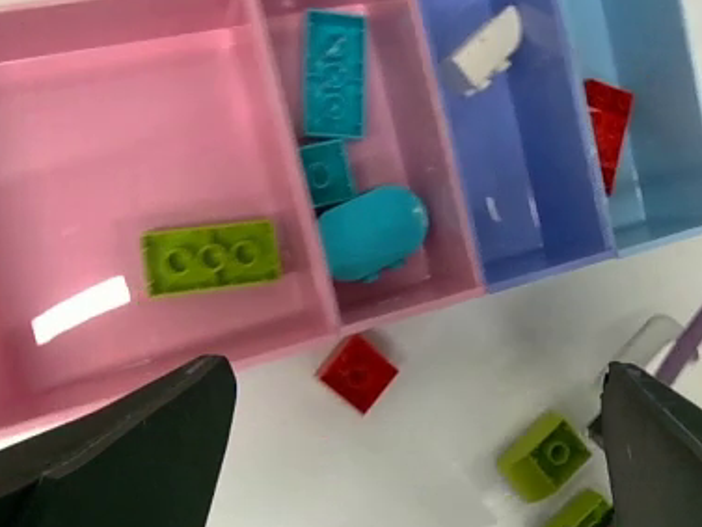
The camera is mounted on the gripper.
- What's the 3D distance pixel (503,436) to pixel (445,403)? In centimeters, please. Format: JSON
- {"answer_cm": 4.3}
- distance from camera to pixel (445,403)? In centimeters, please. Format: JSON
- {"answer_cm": 42.1}
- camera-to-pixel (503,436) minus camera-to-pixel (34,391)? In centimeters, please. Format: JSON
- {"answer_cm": 5.8}
